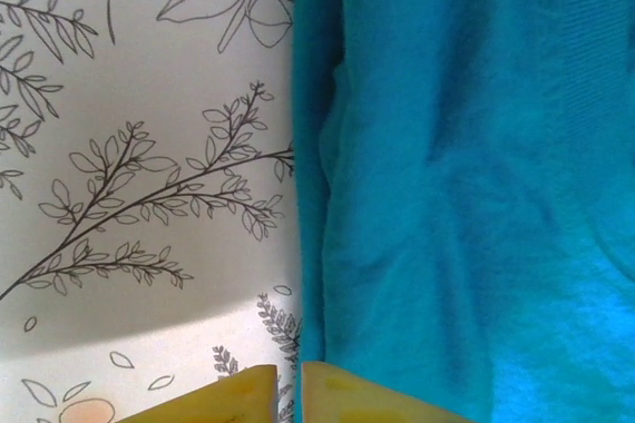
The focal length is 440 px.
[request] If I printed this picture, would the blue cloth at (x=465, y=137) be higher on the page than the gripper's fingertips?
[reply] Yep.
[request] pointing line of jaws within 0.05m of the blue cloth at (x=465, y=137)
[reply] nope
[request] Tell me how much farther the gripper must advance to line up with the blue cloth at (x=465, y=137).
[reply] 0.028m more.
